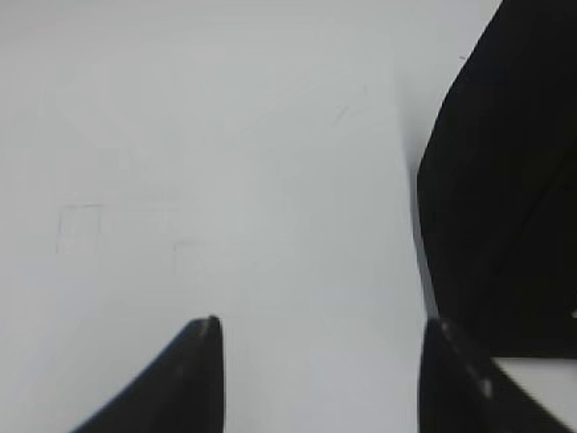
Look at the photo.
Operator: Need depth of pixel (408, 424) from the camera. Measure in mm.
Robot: 402 millimeters
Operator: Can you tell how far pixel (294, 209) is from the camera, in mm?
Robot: 515 millimeters
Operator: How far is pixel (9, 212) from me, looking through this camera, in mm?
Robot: 510 millimeters
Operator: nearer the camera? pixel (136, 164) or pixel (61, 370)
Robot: pixel (61, 370)
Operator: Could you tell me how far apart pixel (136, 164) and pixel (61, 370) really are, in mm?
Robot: 186 millimeters
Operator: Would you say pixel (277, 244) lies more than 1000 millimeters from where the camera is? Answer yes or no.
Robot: no
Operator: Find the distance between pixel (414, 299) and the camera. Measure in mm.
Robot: 461 millimeters
